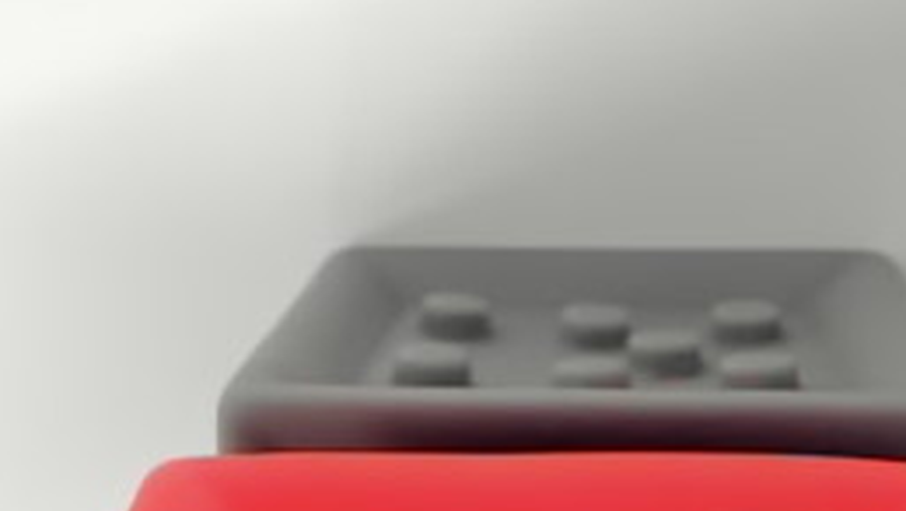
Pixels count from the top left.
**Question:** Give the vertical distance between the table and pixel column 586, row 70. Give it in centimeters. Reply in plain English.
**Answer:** Its height is 0.0cm.

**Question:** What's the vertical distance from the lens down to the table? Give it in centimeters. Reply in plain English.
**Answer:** The camera is at 16.8cm.

